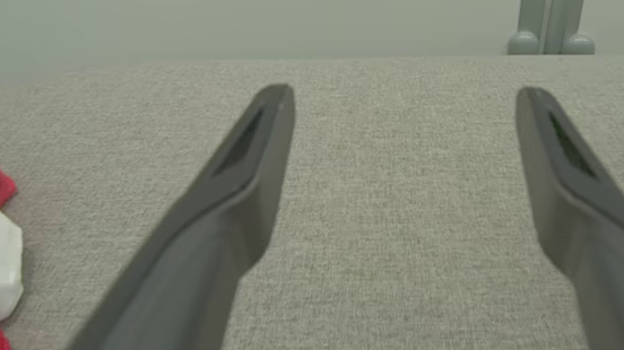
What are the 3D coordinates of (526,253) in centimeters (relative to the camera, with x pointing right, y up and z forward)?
(9.0, -3.3, 23.0)

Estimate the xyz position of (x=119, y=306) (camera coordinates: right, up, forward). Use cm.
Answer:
(-2.1, -1.4, 6.8)

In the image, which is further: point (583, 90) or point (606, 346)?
point (583, 90)

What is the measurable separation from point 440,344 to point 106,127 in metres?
0.233

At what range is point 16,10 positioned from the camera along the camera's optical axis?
0.714 metres

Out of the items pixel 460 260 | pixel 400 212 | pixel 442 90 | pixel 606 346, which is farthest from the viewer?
pixel 442 90

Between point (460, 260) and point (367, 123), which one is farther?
point (367, 123)

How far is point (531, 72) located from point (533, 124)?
286 mm

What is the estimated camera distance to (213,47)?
2.351 ft

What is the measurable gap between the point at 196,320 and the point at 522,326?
168 mm

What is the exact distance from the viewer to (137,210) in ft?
0.920

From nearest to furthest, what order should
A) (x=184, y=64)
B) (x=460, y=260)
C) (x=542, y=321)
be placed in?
(x=542, y=321) < (x=460, y=260) < (x=184, y=64)

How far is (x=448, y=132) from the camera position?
29.8 cm

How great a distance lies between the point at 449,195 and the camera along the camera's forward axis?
0.852 feet

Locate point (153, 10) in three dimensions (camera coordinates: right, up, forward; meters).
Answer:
(-0.197, 0.205, 0.692)

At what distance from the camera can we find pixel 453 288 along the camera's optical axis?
224mm

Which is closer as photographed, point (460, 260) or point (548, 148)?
point (548, 148)

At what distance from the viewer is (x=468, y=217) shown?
0.248 metres

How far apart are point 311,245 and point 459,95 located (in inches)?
5.70

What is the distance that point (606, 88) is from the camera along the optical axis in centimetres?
32.3

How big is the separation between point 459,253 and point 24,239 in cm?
19.5

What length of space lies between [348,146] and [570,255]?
8.73 inches

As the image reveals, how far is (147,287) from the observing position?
0.228 feet
